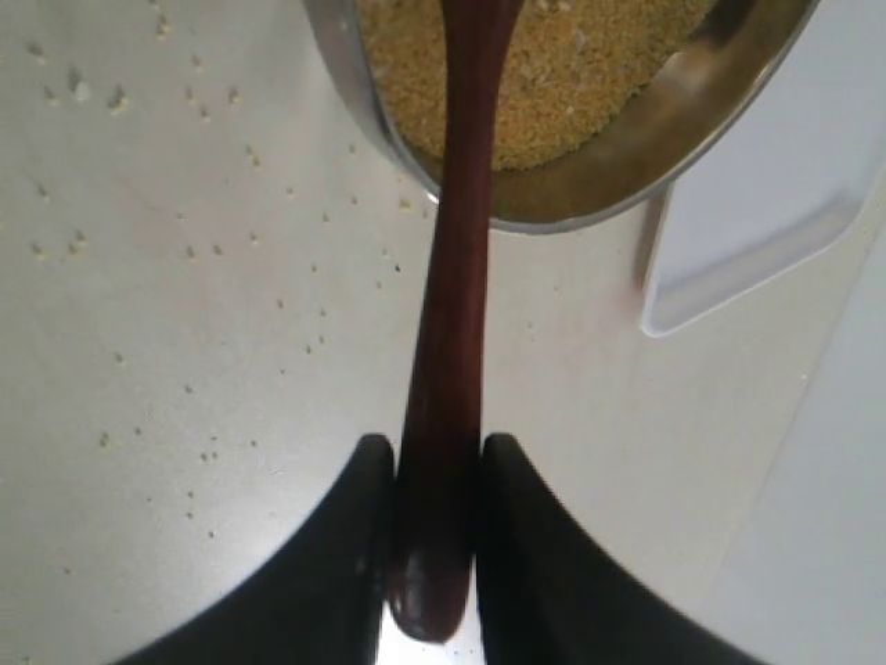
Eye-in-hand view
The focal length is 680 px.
A rangefinder aimed at the wooden spoon near <458, 208> accidentally measured the millet near <582, 85> instead. Is the resulting reading for the wooden spoon near <458, 208> too low or too high?
too high

Taking min over x of the image's centre point and the millet near <582, 85>, which would be picked, the object or the centre?
the centre

If the arm drove the camera straight at either of the millet near <582, 85> or the wooden spoon near <458, 208> at the same speed, which would leave more time to stop before impact?
the millet

